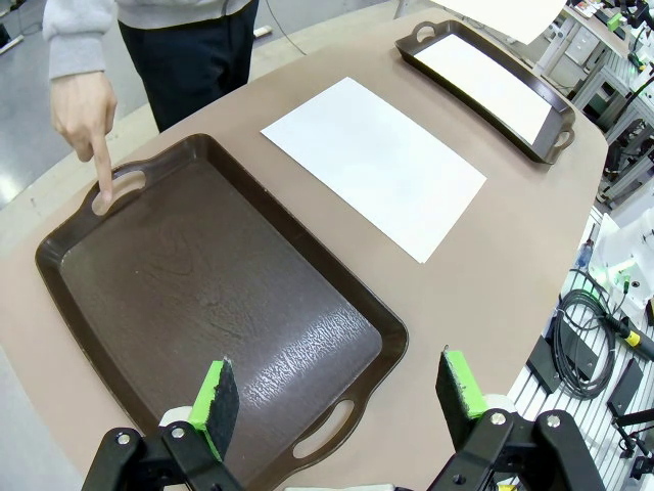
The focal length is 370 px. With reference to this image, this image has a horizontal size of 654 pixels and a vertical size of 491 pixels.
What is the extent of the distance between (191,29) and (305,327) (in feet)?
1.819

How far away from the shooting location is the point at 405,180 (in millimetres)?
529

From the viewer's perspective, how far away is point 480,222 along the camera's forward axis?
523 mm

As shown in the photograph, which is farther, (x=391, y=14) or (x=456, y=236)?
(x=391, y=14)

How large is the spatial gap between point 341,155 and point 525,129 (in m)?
0.410

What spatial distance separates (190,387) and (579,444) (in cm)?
36.9

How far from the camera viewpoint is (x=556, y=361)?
0.588 m

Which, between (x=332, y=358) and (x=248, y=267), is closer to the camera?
(x=332, y=358)

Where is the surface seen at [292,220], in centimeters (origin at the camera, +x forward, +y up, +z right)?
(44.0, 3.5, -4.0)

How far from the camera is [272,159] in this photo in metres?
0.504

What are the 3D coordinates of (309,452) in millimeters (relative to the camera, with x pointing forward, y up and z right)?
(346, -212, -17)

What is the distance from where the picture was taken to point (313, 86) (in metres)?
0.585

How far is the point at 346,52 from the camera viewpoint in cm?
64.5

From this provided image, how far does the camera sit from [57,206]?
1315 millimetres

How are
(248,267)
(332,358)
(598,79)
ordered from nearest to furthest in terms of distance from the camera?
(332,358), (248,267), (598,79)

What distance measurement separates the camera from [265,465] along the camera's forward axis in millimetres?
336

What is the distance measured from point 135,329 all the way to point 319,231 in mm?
254

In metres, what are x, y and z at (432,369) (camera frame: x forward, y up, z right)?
(0.416, -0.144, 0.129)

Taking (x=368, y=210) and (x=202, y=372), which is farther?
(x=368, y=210)

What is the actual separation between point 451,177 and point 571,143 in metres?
0.395

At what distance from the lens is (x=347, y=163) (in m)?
0.524

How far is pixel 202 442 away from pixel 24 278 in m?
0.459

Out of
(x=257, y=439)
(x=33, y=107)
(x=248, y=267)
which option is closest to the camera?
(x=257, y=439)
